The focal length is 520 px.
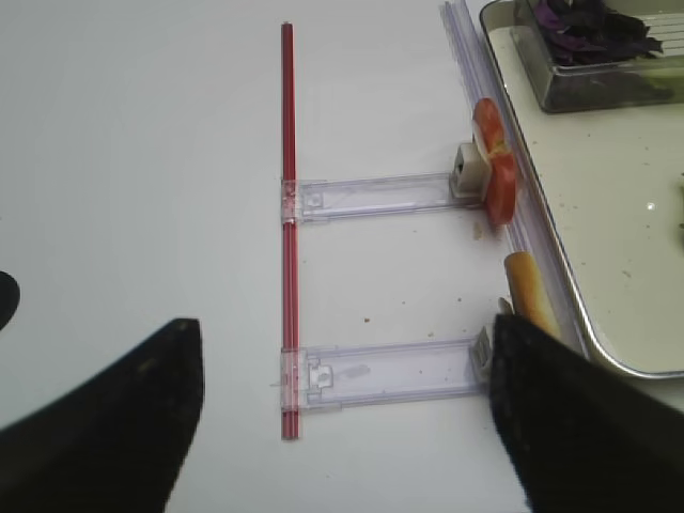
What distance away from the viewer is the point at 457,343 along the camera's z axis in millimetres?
340

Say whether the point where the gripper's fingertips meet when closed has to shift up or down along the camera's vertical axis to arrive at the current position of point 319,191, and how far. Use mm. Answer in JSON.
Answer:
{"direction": "up", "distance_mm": 59}

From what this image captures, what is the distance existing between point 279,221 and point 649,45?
14.20 inches

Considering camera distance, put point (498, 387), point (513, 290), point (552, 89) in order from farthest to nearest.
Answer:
1. point (552, 89)
2. point (513, 290)
3. point (498, 387)

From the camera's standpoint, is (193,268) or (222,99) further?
(222,99)

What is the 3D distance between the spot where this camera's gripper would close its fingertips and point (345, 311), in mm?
237

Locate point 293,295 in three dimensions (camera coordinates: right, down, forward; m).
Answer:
(-0.035, 0.045, 0.364)

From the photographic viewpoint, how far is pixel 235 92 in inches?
18.92

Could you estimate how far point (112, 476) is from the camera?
0.08m

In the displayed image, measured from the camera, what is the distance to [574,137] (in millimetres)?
430

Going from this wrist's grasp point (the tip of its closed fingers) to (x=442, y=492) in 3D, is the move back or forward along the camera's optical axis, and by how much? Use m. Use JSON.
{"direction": "forward", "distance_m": 0.172}

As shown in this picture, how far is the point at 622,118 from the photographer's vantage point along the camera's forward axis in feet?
1.44

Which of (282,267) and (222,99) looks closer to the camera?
(282,267)

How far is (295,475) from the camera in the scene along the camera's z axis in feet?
0.99

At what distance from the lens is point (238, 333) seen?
1.150 feet

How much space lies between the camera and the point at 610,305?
0.35 metres

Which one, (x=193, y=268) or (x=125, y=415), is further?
(x=193, y=268)

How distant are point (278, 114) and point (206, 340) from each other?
0.21 m

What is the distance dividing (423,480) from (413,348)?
77 millimetres

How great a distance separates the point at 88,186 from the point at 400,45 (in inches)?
12.11

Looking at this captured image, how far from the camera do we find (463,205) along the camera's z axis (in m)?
0.40

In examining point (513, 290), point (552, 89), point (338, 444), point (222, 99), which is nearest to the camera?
point (513, 290)

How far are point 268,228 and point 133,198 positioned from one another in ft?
0.38

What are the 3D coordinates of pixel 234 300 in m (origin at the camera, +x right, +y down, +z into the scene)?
(-0.076, 0.048, 0.364)

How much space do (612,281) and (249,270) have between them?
251 millimetres

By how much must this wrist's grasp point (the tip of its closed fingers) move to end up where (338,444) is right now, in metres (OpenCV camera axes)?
(-0.004, 0.097, 0.189)

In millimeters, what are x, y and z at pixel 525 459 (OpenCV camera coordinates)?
(35, 44, 102)
